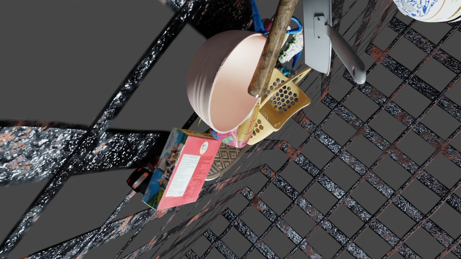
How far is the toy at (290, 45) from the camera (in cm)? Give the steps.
Opposite edges: (278, 60), (303, 37)
Real size across the line of sight: about 7.9 cm
Size in the image = sqrt((303 - 278)^2 + (60 - 37)^2) = 34 px
Focal length: about 330 px
Distance from the camera = focal length * real size / size in the image = 330 * 7.9 / 34 = 76.7 cm
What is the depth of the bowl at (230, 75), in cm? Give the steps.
Opposite edges: (227, 31), (227, 132)
Real size across the line of sight: about 14.5 cm
Size in the image = 132 - 31 = 101 px
Distance from the camera = focal length * real size / size in the image = 330 * 14.5 / 101 = 47.4 cm
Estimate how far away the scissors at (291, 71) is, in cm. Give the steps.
Opposite edges: (281, 71), (302, 51)
Real size across the line of sight: about 7.3 cm
Size in the image = sqrt((302 - 281)^2 + (71 - 51)^2) = 29 px
Distance from the camera = focal length * real size / size in the image = 330 * 7.3 / 29 = 83.1 cm
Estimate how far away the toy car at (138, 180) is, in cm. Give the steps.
Opposite edges: (146, 168), (135, 192)
Real size across the line of sight: about 4.8 cm
Size in the image = sqrt((146 - 135)^2 + (192 - 168)^2) = 26 px
Distance from the camera = focal length * real size / size in the image = 330 * 4.8 / 26 = 60.9 cm
